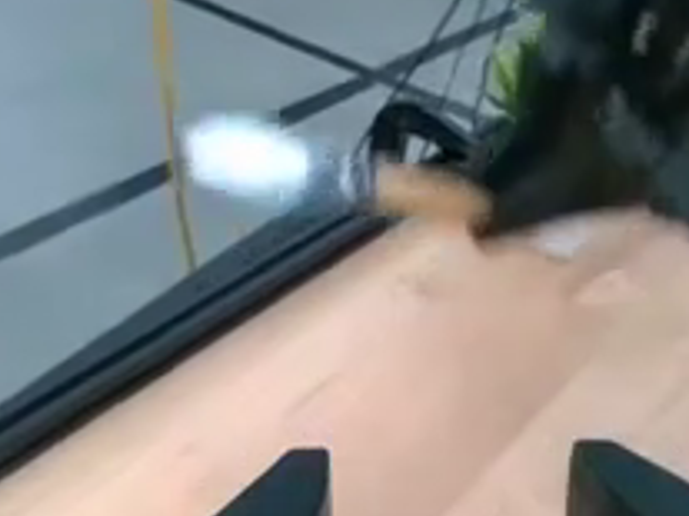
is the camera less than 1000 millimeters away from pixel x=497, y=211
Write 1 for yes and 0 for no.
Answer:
1
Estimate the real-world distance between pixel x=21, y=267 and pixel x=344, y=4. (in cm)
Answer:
181.2 centimeters
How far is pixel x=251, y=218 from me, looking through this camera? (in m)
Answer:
2.351 meters
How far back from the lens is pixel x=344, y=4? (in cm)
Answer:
356.1 centimeters
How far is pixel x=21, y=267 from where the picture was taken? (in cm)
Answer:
208.6 centimeters
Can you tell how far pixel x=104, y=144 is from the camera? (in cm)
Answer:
255.1 centimeters
